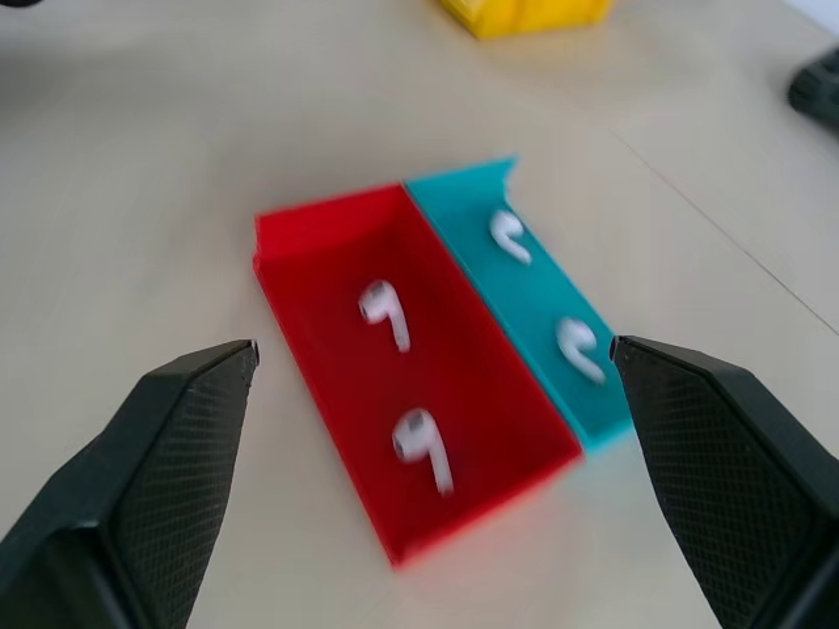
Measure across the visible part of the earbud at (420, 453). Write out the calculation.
True size ≈ 1.9 cm
Opposite edges: (401, 460), (443, 446)
Apparent size = √((443 − 401)² + (460 − 446)²) = 44 px
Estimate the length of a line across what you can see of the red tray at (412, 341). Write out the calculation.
True size ≈ 9.0 cm
Opposite edges: (315, 398), (481, 303)
Apparent size = √((481 − 315)² + (398 − 303)²) = 191 px
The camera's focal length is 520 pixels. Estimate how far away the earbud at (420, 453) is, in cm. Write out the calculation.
Distance = focal length × true size / apparent size = 520 × 1.9 / 44 = 22.5 cm
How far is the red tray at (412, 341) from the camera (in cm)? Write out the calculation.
Distance = focal length × true size / apparent size = 520 × 9.0 / 191 = 24.5 cm
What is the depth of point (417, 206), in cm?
27.0
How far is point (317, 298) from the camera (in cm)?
26.3
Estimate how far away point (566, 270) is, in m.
0.319
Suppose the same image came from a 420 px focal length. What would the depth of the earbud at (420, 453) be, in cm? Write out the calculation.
Distance = focal length × true size / apparent size = 420 × 1.9 / 44 = 18.1 cm
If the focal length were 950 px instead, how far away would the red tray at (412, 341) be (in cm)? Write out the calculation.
Distance = focal length × true size / apparent size = 950 × 9.0 / 191 = 44.8 cm
